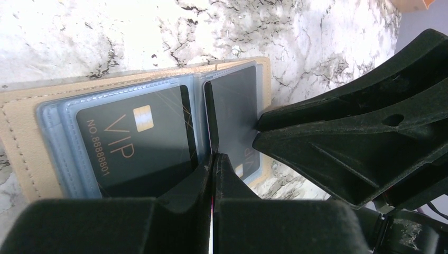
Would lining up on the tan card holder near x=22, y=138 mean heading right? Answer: No.
